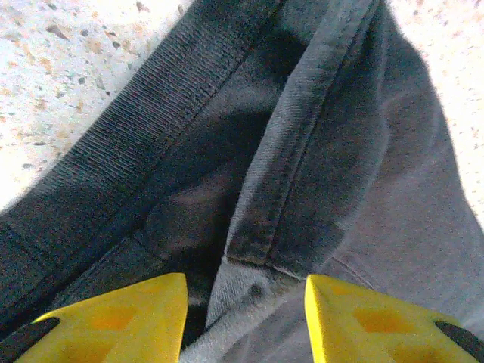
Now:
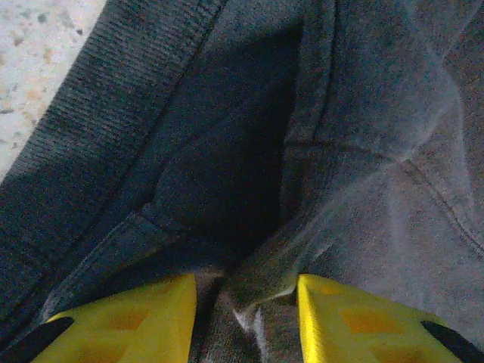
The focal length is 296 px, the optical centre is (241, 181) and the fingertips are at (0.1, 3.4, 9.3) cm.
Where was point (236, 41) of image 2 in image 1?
[224, 115]
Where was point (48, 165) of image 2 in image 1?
[64, 189]
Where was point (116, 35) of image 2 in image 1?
[135, 101]
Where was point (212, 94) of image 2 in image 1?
[203, 151]
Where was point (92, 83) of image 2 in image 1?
[110, 133]
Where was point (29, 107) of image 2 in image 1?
[58, 143]
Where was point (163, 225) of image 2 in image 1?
[152, 252]
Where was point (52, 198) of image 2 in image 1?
[63, 215]
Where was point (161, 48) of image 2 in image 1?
[167, 113]
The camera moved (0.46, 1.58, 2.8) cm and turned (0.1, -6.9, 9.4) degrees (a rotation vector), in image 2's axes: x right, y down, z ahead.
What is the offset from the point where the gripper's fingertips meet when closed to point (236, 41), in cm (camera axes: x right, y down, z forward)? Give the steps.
Same point in image 1: (224, 115)
Lens distortion: small
Corrected for the turn = (224, 115) rotated by (-0.1, 6.9, -9.4) degrees = (249, 116)
Disparity in y = 116 - 41 = 75 px
Pixels from centre = 116 - 181 = -65 px
Depth = (focal length × move down - pixels from centre × move ahead) / disparity = (296 × 1.58 - (-65) × 2.8) / 75 = (467.68 - (-182)) / 75 = 649.68 / 75 = 8.7 cm
Right of the camera = (x - centre x) × depth / focal length = (236 - 241) × 8.7 / 296 = -0.1 cm
Down from the camera = (y - centre y) × depth / focal length = (41 - 181) × 8.7 / 296 = -4.1 cm
Offset = (right, down, depth) - fingertips = (-0.1, -4.1, 8.7) - (0.1, 3.4, 9.3) = (-0.2, -7.5, -0.6) cm
Between the fingers? no
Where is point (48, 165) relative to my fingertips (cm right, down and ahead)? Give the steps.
Same point in image 1: (64, 189)
Lens distortion: small
Corrected for the turn = (64, 189) rotated by (-0.1, 6.9, -9.4) degrees = (113, 213)
Disparity in x = 113 - 48 = 65 px
Pixels from centre = 113 - 241 = -128 px
Depth = (focal length × move right - pixels from centre × move ahead) / disparity = (296 × 0.46 - (-128) × 2.8) / 65 = (136.16 - (-358.4)) / 65 = 494.56 / 65 = 7.6 cm
Right of the camera = (x - centre x) × depth / focal length = (48 - 241) × 7.6 / 296 = -5.0 cm
Down from the camera = (y - centre y) × depth / focal length = (165 - 181) × 7.6 / 296 = -0.4 cm
Offset = (right, down, depth) - fingertips = (-5.0, -0.4, 7.6) - (0.1, 3.4, 9.3) = (-5.1, -3.8, -1.7) cm
Between the fingers? no
